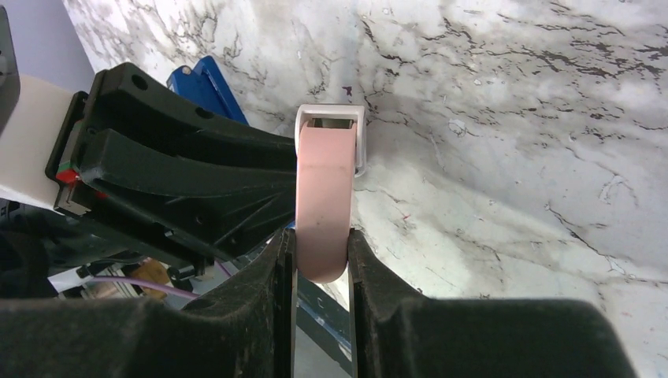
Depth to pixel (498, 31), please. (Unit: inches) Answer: 4.7 in
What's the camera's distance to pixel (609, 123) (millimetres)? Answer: 109 mm
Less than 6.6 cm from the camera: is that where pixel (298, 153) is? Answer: nope
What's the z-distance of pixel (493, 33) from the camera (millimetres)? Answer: 120 mm
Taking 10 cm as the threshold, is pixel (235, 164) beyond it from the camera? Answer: yep
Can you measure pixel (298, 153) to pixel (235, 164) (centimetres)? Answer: 7.2 cm
